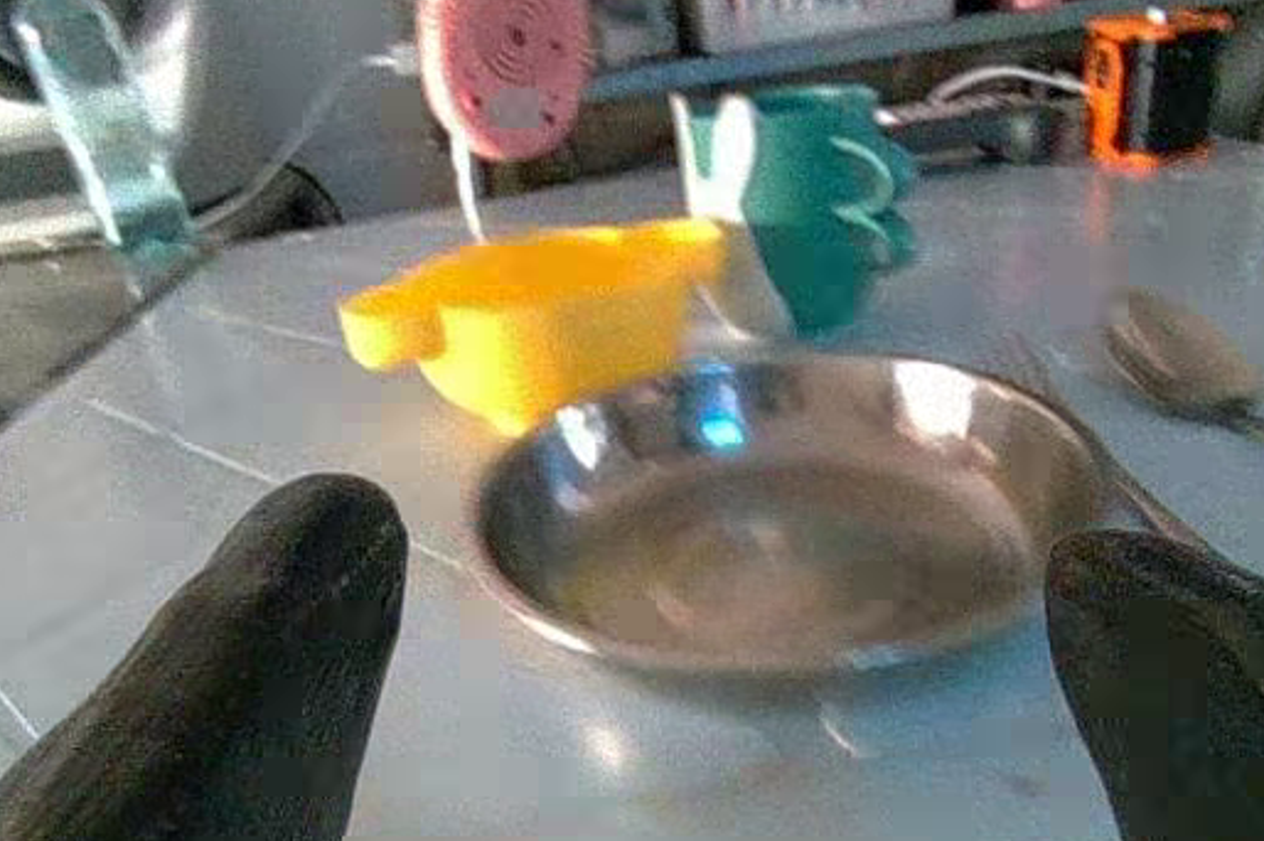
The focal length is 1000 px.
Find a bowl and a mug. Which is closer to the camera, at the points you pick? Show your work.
Bowl: at (812, 512), depth ≈ 29.1 cm
Mug: at (795, 168), depth ≈ 37.9 cm
Comparison: 29.1 < 37.9
Answer: bowl
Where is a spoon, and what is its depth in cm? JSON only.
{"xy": [1174, 352], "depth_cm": 33.4}
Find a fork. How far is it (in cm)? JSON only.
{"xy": [1014, 357], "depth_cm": 37.7}
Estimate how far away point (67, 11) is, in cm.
71.3
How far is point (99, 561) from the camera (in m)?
0.316
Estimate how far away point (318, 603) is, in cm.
7.8
